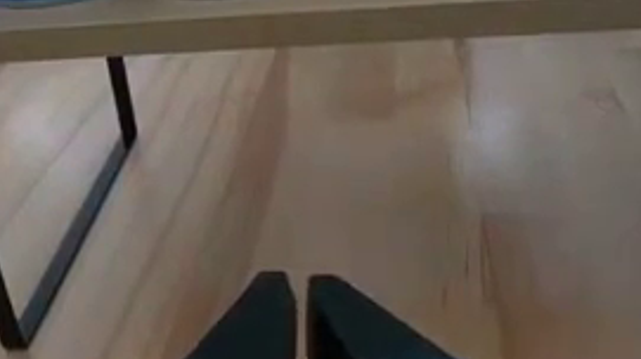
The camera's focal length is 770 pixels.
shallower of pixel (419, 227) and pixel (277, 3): pixel (277, 3)
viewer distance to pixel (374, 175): 43.9 centimeters
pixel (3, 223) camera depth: 41.4 centimeters
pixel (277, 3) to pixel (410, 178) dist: 20.0 centimeters
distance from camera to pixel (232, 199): 42.4 centimeters
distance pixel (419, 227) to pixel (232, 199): 10.4 centimeters
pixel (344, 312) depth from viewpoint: 9.2 centimeters
